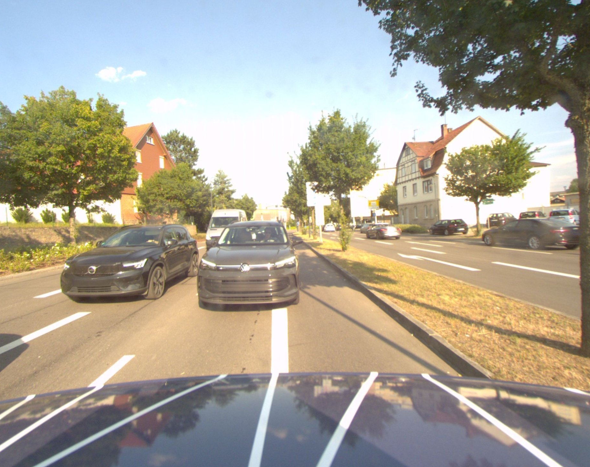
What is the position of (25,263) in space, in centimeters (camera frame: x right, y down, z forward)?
(-1035, 116, 1054)

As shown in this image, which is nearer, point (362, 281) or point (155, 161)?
point (362, 281)

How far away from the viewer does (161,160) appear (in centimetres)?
3741

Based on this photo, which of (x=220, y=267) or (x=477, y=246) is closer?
(x=220, y=267)

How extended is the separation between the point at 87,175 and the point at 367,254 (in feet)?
48.0

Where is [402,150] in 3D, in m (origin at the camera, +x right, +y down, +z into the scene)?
(14.68, -11.48, 41.31)

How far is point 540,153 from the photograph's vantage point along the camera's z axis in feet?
67.4

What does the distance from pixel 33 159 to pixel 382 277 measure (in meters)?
14.7

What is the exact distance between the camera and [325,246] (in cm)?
1864

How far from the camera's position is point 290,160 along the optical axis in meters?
22.9

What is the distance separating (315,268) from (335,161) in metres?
4.53

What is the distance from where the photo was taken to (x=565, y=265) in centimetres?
1020

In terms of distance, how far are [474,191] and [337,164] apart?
15.3m

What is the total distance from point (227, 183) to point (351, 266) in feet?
148

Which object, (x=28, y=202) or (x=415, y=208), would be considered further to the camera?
(x=415, y=208)

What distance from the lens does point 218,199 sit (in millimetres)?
49755

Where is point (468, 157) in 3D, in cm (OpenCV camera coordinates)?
(1334, -592, 2342)

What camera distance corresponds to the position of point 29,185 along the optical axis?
1204cm

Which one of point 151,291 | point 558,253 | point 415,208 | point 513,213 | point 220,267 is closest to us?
point 220,267

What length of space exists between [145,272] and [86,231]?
74.8 feet

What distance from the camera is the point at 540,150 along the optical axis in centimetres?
2048

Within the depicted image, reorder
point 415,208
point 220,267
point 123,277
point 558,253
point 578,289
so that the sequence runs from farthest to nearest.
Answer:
point 415,208
point 558,253
point 578,289
point 123,277
point 220,267

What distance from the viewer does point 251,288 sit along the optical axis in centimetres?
465
